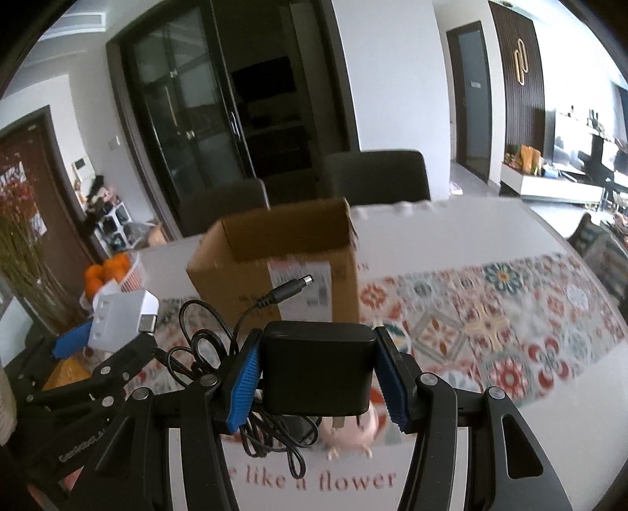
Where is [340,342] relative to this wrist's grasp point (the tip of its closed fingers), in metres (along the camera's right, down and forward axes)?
(0.009, -0.006, -0.029)

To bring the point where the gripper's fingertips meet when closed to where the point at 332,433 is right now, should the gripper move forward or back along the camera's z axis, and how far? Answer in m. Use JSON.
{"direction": "forward", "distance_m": 0.090}

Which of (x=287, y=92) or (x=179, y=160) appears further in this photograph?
(x=287, y=92)

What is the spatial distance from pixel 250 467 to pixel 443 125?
1704 mm

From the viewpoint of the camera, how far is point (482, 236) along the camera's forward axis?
1.561 feet

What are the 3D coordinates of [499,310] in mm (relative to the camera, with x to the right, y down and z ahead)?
(311, 67, 324)

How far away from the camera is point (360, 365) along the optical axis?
0.099 meters

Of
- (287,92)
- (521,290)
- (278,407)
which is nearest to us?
(278,407)

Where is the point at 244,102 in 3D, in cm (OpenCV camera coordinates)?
(-96.7, -222.6, 253.4)

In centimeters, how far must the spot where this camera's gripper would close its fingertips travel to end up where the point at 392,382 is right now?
5.7

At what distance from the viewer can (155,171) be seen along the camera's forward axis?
4.727 ft

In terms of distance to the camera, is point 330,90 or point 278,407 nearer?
point 278,407

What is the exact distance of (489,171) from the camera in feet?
7.156

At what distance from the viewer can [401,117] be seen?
3.766ft

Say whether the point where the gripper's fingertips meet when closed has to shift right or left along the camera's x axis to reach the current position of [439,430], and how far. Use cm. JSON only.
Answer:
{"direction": "right", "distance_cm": 3.2}

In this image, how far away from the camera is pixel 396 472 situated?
0.635ft

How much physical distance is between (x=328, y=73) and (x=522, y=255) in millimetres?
1464

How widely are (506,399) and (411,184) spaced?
823 millimetres

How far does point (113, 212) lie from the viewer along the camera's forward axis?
1.351 meters

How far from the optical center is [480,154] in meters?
2.549

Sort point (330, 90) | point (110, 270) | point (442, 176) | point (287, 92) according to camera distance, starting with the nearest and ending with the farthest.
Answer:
point (110, 270), point (330, 90), point (442, 176), point (287, 92)

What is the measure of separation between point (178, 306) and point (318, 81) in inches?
58.59

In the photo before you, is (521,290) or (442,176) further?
(442,176)

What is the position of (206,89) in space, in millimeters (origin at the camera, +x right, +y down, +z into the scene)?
(-711, -1165, 1105)

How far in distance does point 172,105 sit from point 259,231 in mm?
1559

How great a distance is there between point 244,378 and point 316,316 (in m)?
0.267

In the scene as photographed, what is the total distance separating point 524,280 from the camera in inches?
13.84
